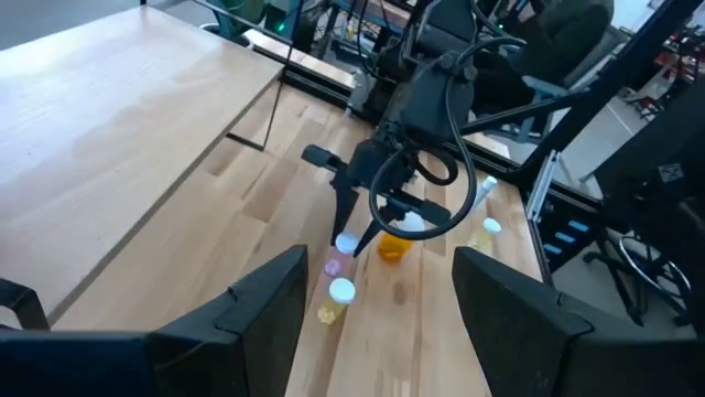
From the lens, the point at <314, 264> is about 46.1cm away.
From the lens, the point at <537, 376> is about 6.9cm away.
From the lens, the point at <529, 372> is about 7.1cm away.
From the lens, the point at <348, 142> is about 68.6cm away.
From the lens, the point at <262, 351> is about 6.5cm away.
